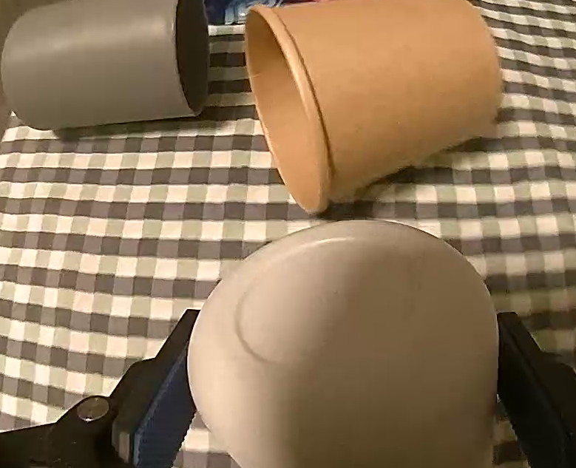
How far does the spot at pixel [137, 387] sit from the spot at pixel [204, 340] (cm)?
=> A straight line from the spot at pixel [204, 340] to the spot at pixel [137, 387] would be 1.7 cm long.
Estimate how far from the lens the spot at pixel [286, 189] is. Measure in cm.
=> The picture puts the spot at pixel [286, 189] at a depth of 21.4 cm.
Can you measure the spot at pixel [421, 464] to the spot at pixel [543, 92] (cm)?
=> The direct distance between the spot at pixel [421, 464] and the spot at pixel [543, 92] works out to 23.0 cm.
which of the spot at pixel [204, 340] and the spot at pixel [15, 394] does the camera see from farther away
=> Of the spot at pixel [204, 340] and the spot at pixel [15, 394], the one farther from the camera is the spot at pixel [15, 394].
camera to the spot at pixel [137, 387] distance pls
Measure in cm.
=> As far as I can tell, the spot at pixel [137, 387] is 8.4 cm from the camera.
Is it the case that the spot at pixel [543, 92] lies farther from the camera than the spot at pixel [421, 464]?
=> yep
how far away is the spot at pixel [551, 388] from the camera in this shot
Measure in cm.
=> The spot at pixel [551, 388] sits 7.2 cm from the camera.
